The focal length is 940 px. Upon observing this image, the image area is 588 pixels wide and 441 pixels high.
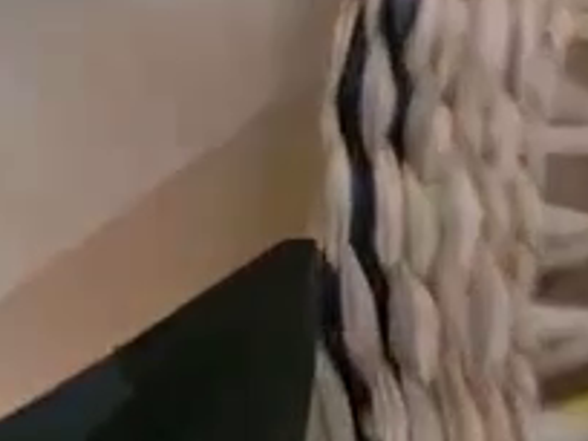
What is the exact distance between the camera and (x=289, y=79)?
13.2 cm

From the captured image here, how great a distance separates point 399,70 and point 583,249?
0.132 ft

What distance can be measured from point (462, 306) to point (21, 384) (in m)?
0.061

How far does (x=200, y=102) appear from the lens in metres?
0.130

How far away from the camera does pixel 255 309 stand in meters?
0.085

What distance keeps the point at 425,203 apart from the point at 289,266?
3.1 cm

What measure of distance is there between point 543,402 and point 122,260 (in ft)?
0.206

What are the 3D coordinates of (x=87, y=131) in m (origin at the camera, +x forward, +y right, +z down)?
(0.129, -0.027, -0.012)

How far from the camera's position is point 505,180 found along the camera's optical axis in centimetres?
12.1

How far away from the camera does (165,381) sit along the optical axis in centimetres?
7.2

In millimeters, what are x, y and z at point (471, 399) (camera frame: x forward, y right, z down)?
(126, 24, 24)

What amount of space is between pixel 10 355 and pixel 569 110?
84 mm

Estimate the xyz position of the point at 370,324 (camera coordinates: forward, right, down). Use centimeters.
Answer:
(12.3, 1.0, 1.3)

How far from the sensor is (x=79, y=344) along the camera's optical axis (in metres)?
0.135

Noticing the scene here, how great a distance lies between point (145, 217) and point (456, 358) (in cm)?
4.6

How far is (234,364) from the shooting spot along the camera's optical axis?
7.6 cm

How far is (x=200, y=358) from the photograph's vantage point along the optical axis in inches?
2.98

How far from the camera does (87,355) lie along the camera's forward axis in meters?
0.135
